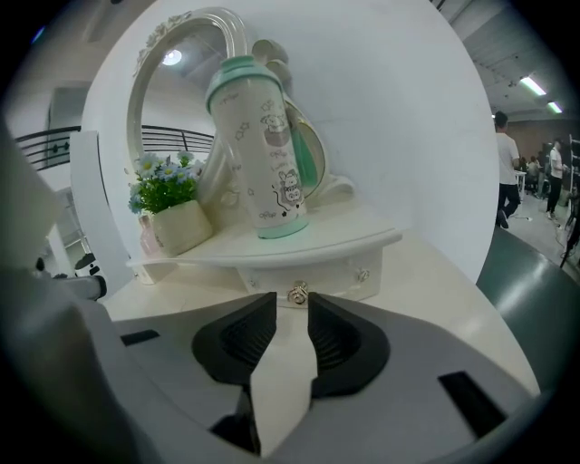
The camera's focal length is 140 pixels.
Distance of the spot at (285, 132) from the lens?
roughly 11.6 centimetres
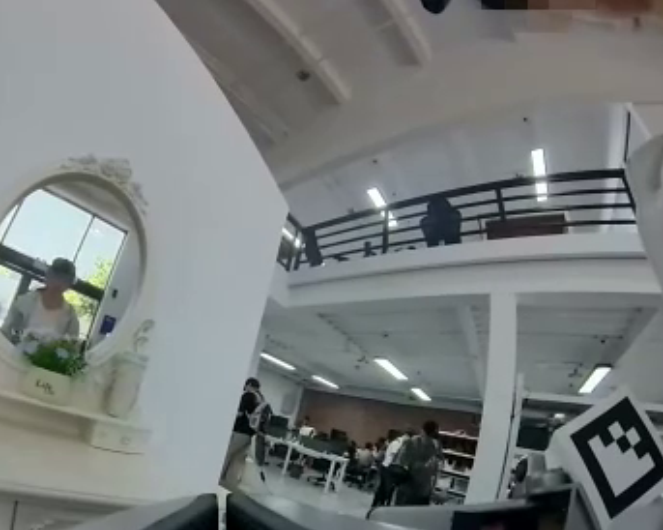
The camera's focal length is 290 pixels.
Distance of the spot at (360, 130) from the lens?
roughly 478.1 centimetres
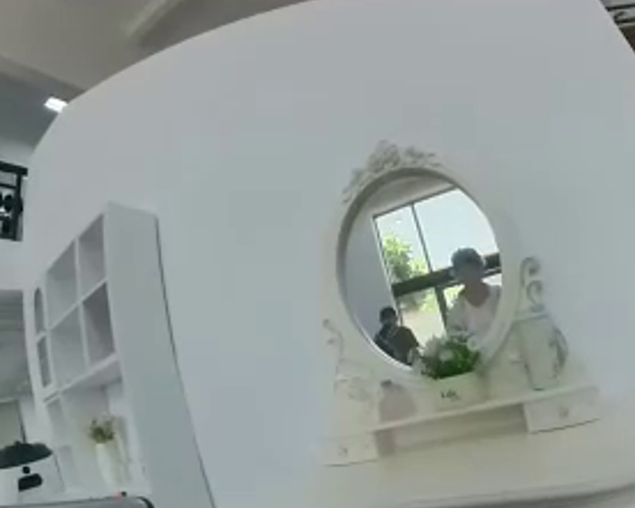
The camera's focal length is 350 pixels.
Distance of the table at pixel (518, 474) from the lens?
roughly 41.5 centimetres
